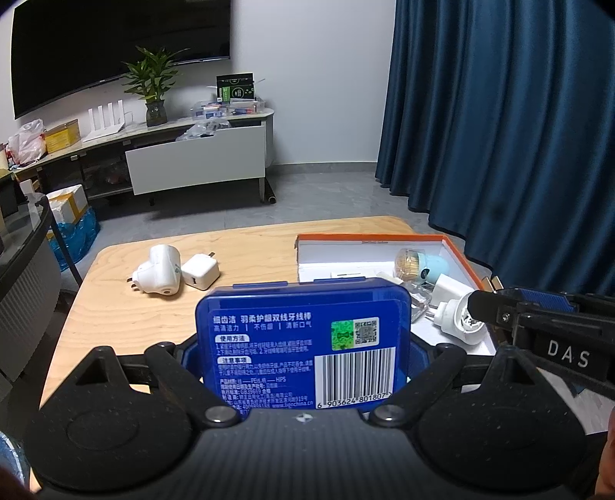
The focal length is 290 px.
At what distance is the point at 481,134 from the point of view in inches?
36.96

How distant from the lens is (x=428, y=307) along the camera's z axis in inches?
13.02

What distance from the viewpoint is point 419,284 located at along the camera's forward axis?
0.344 m

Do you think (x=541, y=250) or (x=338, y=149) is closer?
(x=541, y=250)

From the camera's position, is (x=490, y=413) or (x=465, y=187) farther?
(x=465, y=187)

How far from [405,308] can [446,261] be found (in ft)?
0.942

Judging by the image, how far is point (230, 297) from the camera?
10.0 centimetres

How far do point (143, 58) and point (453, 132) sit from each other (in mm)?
1525

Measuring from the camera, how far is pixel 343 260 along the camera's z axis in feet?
1.324

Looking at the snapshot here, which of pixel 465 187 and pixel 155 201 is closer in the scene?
pixel 465 187

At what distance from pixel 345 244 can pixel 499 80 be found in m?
1.058

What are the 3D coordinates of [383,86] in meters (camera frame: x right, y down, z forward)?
(0.464, -1.094, 1.476)

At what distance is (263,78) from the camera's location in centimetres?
131.7

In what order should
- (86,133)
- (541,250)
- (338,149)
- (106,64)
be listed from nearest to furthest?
1. (541,250)
2. (106,64)
3. (86,133)
4. (338,149)

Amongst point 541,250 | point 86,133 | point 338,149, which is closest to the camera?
point 541,250

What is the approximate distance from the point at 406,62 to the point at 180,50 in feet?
3.792

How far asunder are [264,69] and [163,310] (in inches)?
58.02

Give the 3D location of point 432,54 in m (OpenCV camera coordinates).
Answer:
(0.625, -1.051, 1.049)

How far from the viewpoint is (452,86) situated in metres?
0.989

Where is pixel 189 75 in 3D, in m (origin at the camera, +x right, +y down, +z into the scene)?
(-0.628, -1.004, 1.190)

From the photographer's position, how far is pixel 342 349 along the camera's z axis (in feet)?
0.347

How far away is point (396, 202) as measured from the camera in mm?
1497

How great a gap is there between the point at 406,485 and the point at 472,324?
0.959 feet
